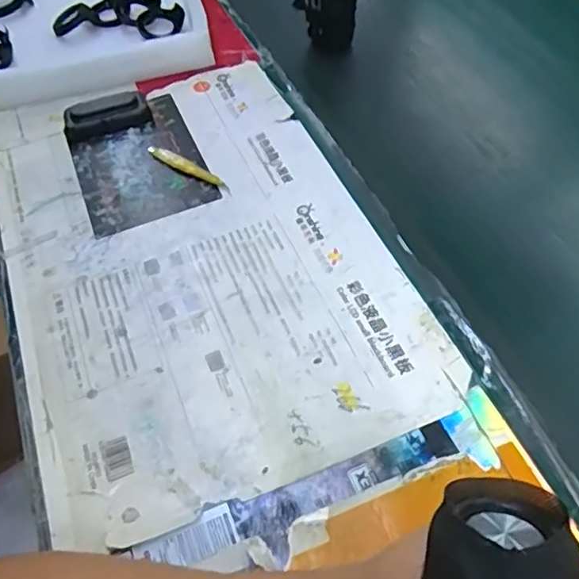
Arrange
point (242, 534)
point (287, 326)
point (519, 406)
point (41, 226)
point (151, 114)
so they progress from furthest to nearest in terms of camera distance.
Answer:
point (151, 114), point (41, 226), point (287, 326), point (519, 406), point (242, 534)

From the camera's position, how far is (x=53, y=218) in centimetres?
65.0

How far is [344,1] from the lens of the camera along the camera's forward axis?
0.80 metres

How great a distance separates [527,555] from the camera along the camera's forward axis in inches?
9.87

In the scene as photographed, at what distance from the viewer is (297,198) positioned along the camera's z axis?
0.65m

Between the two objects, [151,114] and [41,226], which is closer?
[41,226]

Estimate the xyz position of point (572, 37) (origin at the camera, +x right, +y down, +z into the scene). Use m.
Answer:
(0.377, -0.337, 0.803)

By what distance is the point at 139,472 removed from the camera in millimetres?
477

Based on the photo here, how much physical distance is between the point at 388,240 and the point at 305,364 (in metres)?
0.16

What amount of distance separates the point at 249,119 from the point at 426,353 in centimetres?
37.9

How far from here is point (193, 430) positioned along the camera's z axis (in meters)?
0.50

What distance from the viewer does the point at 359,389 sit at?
1.676 feet

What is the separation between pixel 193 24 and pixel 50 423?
55.8 centimetres

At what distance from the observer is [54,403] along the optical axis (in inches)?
20.31

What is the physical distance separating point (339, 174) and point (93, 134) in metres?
0.32

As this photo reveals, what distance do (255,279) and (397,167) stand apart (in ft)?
0.69

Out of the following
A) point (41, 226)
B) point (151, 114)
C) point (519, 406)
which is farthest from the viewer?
point (151, 114)

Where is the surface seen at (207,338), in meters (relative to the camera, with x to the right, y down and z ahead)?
(-0.077, 0.046, 0.550)

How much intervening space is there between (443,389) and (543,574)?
0.26 metres

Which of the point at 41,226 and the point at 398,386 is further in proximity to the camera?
the point at 41,226

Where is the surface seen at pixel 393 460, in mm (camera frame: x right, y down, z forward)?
(82, 135, 471)

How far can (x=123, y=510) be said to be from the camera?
1.503 feet

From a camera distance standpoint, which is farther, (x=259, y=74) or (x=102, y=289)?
(x=259, y=74)
